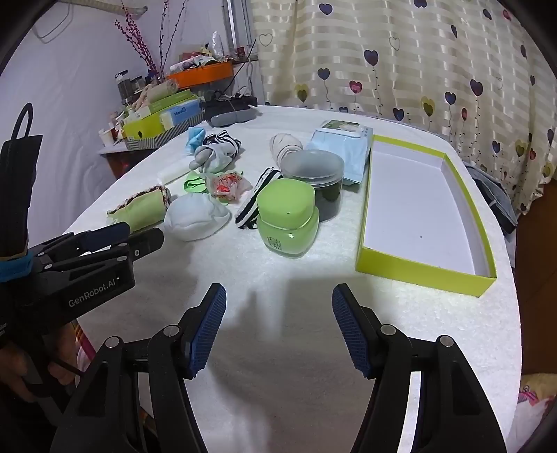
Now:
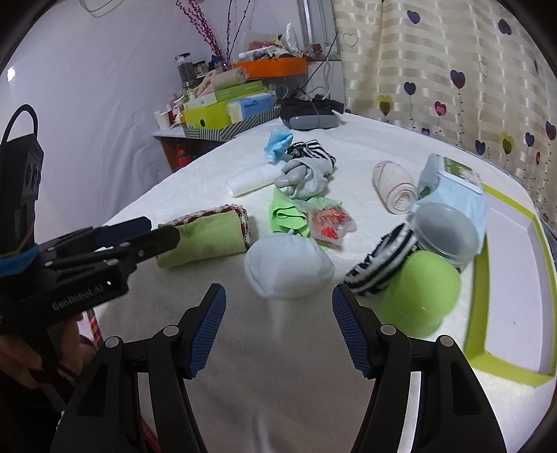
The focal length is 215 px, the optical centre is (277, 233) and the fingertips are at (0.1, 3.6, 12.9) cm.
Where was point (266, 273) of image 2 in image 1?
[174, 219]
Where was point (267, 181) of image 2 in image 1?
[187, 169]
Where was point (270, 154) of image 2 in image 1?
[188, 147]
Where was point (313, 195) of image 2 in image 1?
[219, 170]
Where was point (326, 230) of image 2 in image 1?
[220, 187]
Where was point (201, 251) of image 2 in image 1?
[136, 224]
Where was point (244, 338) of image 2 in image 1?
[166, 272]
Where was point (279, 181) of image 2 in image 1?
[192, 164]
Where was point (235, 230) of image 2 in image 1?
[159, 202]
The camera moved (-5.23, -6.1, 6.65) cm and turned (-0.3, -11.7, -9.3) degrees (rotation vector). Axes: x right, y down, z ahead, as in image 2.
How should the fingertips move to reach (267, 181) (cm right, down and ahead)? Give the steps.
Same point in image 1: (187, 169)
Lens distortion: too large to triangulate
Depth ≈ 30.9 cm
Right of the camera = (x - centre x) · depth / focal length = (267 - 277) · 30.9 / 215 = -1.4 cm
Down from the camera = (y - centre y) · depth / focal length = (181 - 233) · 30.9 / 215 = -7.5 cm
From the fingertips = (right, down, depth) - fingertips = (-1.4, -7.5, 30.9) - (0.1, 3.6, 12.9) = (-1.5, -11.1, 18.0) cm
Would closing now pinch that exact spot? no
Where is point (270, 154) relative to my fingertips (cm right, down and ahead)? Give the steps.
Same point in image 1: (188, 147)
Lens distortion: too large to triangulate
Depth ≈ 30.3 cm
Right of the camera ≈ -1.0 cm
Down from the camera ≈ -11.7 cm
From the fingertips = (right, down, depth) - fingertips = (-1.0, -11.7, 30.3) - (0.1, 3.6, 12.9) = (-1.1, -15.3, 17.4) cm
Would closing now pinch that exact spot? no
